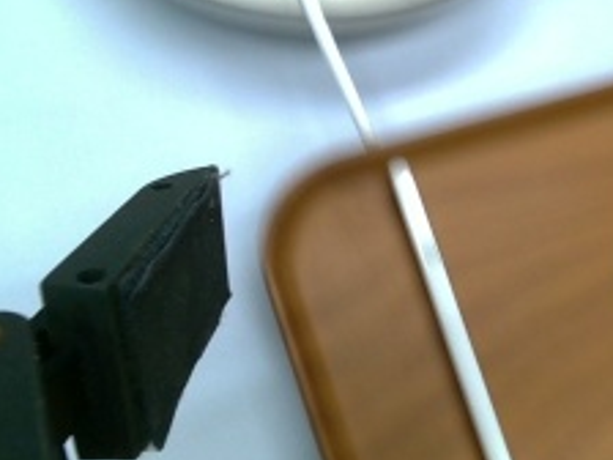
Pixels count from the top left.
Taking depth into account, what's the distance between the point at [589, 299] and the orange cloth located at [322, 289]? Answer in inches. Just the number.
No orange cloth visible
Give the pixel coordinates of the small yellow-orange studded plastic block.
Not found
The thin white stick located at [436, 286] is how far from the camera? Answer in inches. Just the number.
6.7
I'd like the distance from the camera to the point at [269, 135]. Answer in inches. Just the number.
7.9
